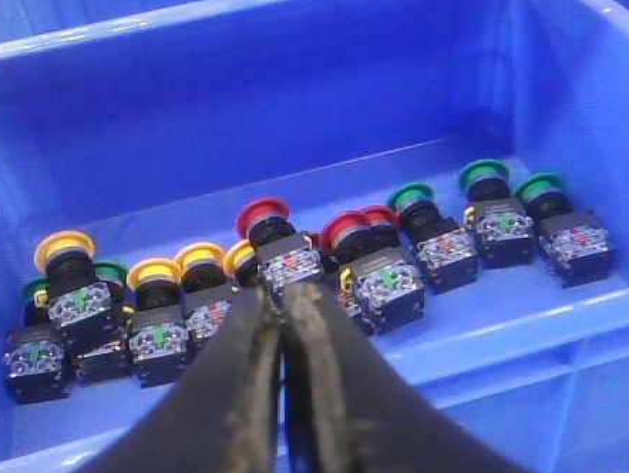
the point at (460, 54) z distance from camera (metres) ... 0.54
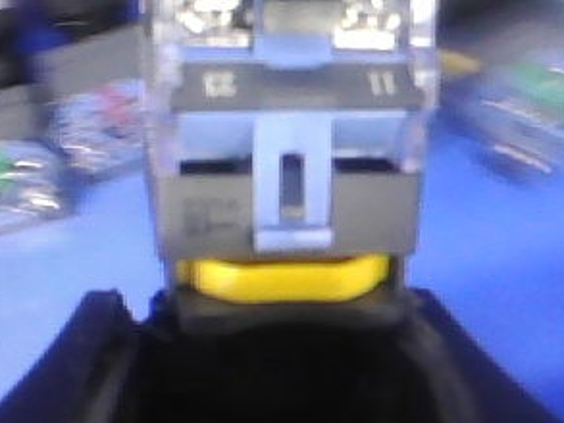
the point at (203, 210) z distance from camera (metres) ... 0.10
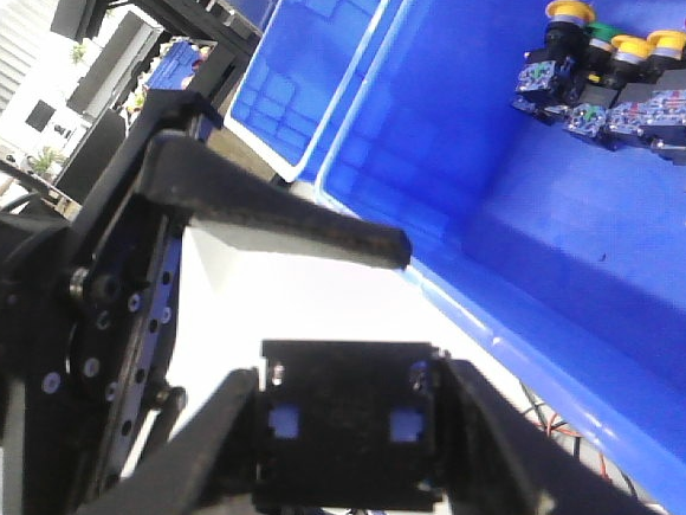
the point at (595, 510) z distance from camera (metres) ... 0.07
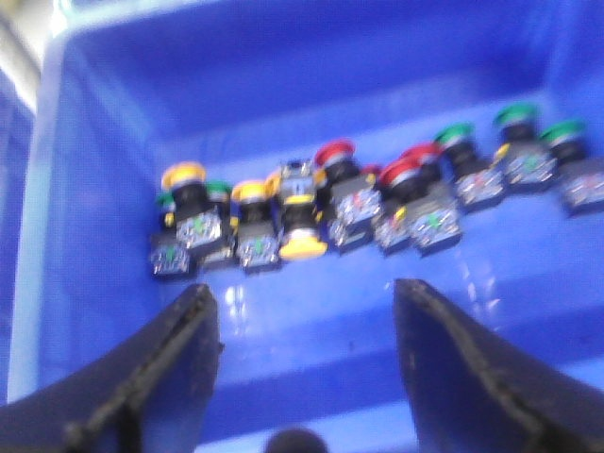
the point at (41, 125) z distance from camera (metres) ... 0.31
